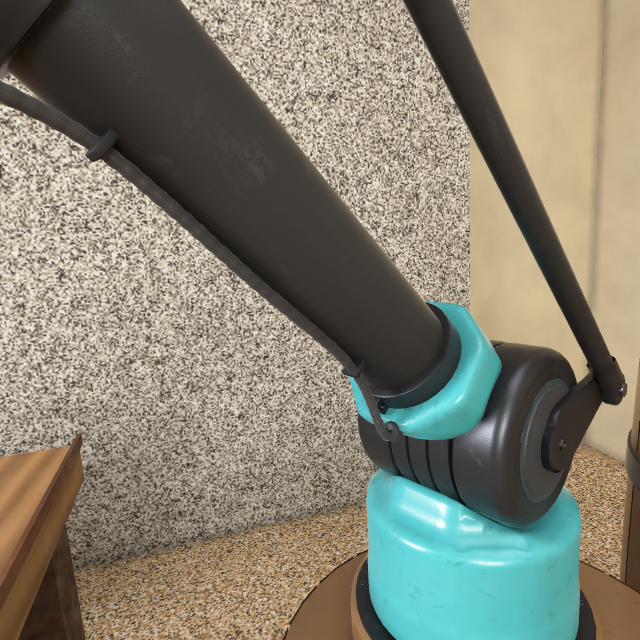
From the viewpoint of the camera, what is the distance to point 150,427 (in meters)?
1.622

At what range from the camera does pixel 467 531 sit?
318 millimetres

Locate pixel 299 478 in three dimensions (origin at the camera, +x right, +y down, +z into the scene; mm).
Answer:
(-80, 618, 1814)

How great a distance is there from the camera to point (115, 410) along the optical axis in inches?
62.23

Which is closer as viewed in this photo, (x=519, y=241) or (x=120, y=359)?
(x=120, y=359)

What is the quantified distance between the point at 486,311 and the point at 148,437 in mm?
1452

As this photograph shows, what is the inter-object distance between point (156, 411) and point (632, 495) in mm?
1428

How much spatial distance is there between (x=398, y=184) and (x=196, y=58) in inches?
65.68

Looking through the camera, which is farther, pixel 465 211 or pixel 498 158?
pixel 465 211

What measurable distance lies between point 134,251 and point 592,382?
4.768ft

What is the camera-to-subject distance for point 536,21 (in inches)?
74.07

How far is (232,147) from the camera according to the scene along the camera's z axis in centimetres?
17.9

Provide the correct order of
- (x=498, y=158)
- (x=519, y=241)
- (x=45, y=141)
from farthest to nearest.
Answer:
(x=519, y=241)
(x=45, y=141)
(x=498, y=158)

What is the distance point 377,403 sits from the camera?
291 mm

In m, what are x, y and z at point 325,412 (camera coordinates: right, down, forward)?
(0.021, 0.358, 1.803)

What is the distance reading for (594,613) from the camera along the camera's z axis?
0.371 metres

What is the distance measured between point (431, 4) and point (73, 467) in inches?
24.89

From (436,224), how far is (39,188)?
1368 millimetres

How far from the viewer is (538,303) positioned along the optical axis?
2.096 m

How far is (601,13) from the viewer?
196.1cm

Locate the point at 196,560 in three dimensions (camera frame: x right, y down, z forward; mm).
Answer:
(-432, 842, 1629)

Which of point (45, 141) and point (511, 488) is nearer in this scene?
point (511, 488)

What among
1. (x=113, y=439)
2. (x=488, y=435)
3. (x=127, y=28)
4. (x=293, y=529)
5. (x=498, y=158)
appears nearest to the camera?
(x=127, y=28)
